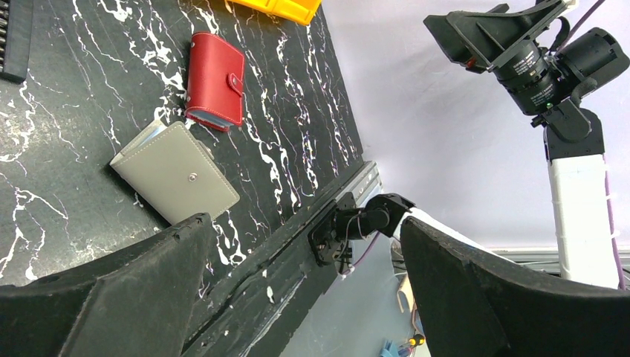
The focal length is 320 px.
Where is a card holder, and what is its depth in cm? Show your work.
Location: (165, 165)
Opposite edges: (137, 135), (217, 215)
Apparent size = √((217 − 137)² + (215 − 135)²) = 113 px
Actual size ≈ 11.6 cm
Depth = focal length × actual size ÷ apparent size = 320 × 11.6 ÷ 113 = 32.8 cm
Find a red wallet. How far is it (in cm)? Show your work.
Location: (217, 61)
Opposite edges: (212, 127), (220, 38)
Apparent size = √((220 − 212)² + (127 − 38)²) = 89 px
Actual size ≈ 11.1 cm
Depth = focal length × actual size ÷ apparent size = 320 × 11.1 ÷ 89 = 39.9 cm
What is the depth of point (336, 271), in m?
0.63
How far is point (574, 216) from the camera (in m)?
0.43
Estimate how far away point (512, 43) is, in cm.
39.2
